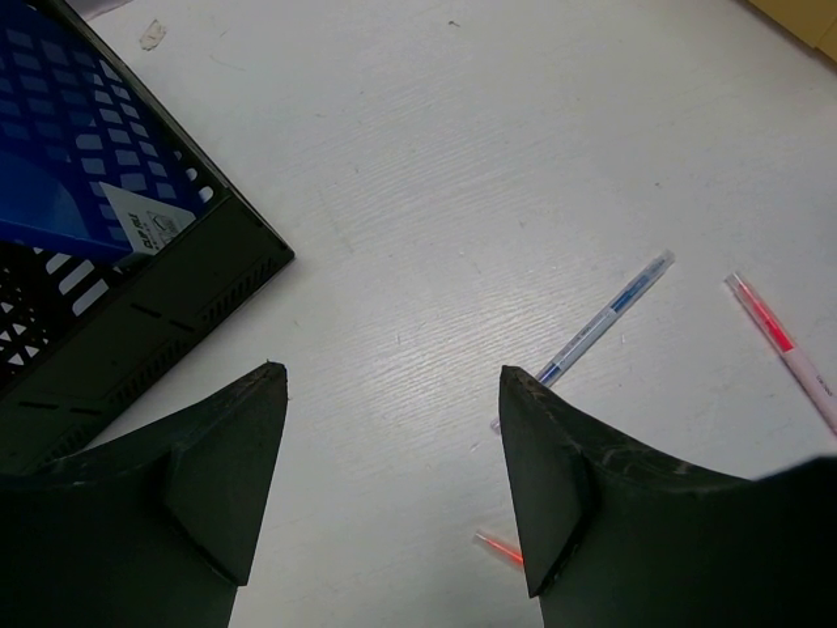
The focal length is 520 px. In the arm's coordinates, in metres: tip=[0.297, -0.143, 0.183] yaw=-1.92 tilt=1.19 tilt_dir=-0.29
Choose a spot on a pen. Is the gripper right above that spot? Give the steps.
Pen: pixel (806, 373)
Going straight down, the gripper lands at: (444, 431)
Gap right in the picture ≈ 0.205 m
Gap up in the picture ≈ 0.030 m
Picture right, in the arm's axes = (cos(yaw), sin(yaw)) = (cos(-1.92), sin(-1.92)) = (-0.342, -0.940)
Picture up, in the arm's axes = (-sin(yaw), cos(yaw)) = (0.940, -0.342)
Move = gap right × picture right + gap up × picture up = 0.205 × (-0.342, -0.940) + 0.030 × (0.940, -0.342) = (-0.042, -0.203) m
Target = tip + move = (0.297, -0.143) + (-0.042, -0.203) = (0.255, -0.346) m
Length of the move = √((-0.042)² + (-0.203)²) = 0.207 m
Lined up (within 0.02 m)? 0.207 ≥ 0.02, so no
